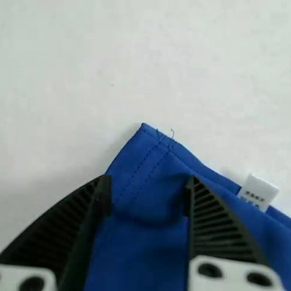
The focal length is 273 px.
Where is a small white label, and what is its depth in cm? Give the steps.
Pixel: (257, 192)
Edges: (251, 203), (264, 181)
Size in pixels = sqrt((264 - 251)^2 + (203 - 181)^2) = 26 px
True size: about 1.3 cm
Distance from the camera = focal length * true size / size in pixels = 273 * 1.3 / 26 = 13.7 cm
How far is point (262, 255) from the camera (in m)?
0.083
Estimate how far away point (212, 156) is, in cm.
14.1
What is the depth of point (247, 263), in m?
0.080
